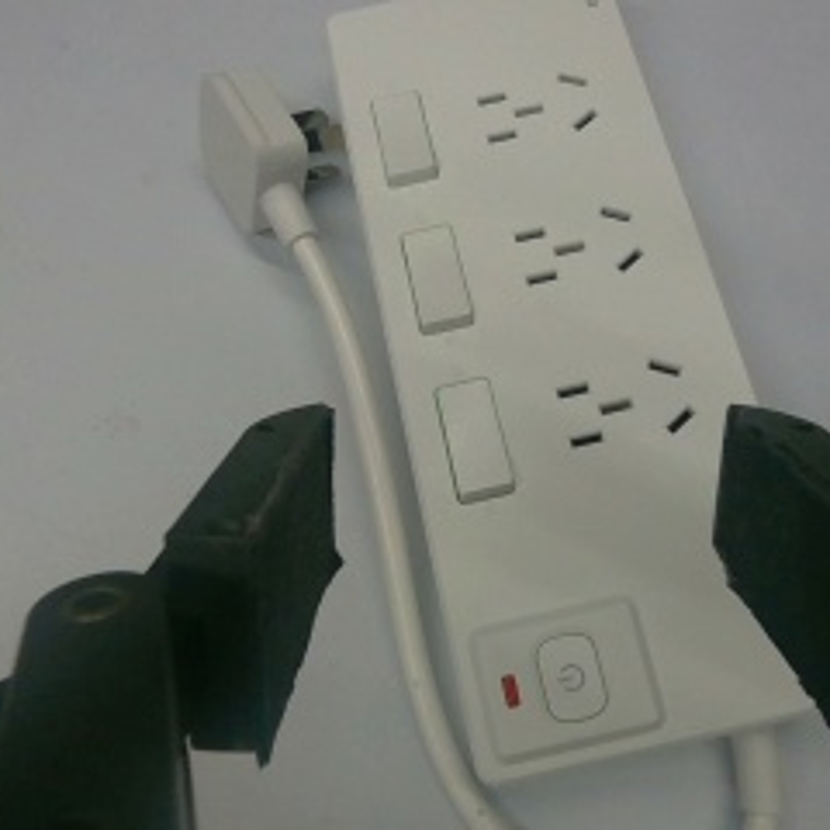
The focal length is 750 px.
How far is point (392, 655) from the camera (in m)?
0.19
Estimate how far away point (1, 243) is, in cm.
23.5
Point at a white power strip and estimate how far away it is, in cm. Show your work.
Position in the image: (541, 378)
Edges: (398, 403), (730, 335)
Size in pixels = sqrt((730 - 398)^2 + (403 - 335)^2) = 339 px
Real size ≈ 8.4 cm
Depth = focal length * real size / size in pixels = 750 * 8.4 / 339 = 18.6 cm
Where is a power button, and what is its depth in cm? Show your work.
Position in the image: (565, 679)
Edges: (562, 638), (582, 719)
Size in pixels = sqrt((582 - 562)^2 + (719 - 638)^2) = 83 px
Real size ≈ 1.7 cm
Depth = focal length * real size / size in pixels = 750 * 1.7 / 83 = 15.4 cm
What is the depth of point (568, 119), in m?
0.20
